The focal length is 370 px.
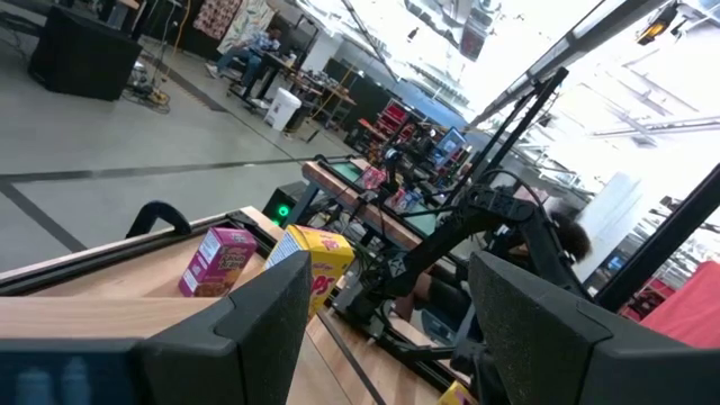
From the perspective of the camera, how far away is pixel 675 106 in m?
3.778

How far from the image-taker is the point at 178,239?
692 mm

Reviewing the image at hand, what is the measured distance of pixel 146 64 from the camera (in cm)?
453.2

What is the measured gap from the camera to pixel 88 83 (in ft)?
10.172

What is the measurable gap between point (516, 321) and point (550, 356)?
1.2 cm

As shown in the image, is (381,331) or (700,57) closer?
(381,331)

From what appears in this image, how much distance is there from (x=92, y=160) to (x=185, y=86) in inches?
124.10

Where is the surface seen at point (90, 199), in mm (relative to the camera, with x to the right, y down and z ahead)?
(-1578, -33, 2093)

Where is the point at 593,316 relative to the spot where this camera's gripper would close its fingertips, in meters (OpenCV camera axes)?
(0.033, 0.002, -0.042)

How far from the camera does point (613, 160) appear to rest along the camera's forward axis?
15.798 ft

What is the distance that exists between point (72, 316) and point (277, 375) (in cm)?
31.3

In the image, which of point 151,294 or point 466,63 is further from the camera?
point 466,63

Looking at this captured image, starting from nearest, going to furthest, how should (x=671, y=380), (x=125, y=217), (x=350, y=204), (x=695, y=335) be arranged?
(x=671, y=380)
(x=350, y=204)
(x=125, y=217)
(x=695, y=335)

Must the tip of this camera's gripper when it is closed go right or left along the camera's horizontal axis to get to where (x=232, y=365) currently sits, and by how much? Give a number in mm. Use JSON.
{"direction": "left", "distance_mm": 30}

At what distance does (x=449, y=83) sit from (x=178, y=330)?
5576 millimetres

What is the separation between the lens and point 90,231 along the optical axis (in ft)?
6.183

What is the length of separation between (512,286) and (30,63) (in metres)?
4.077

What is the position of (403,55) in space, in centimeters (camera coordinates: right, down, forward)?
(60.2, -220.3, 534.8)

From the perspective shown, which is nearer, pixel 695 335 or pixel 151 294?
pixel 151 294

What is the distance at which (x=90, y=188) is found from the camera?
2.182 m

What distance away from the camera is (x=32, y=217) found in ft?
5.707

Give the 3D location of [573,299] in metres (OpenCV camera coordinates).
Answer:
(0.044, 0.020, 0.075)

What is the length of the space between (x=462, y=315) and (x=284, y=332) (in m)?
2.145

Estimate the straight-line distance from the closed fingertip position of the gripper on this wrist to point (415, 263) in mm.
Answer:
651

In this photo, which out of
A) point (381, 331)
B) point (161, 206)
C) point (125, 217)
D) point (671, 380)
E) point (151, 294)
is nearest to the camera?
point (671, 380)

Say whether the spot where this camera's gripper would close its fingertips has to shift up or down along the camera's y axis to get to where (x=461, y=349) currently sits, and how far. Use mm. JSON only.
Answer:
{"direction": "down", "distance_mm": 200}

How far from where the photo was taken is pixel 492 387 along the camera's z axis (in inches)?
20.58
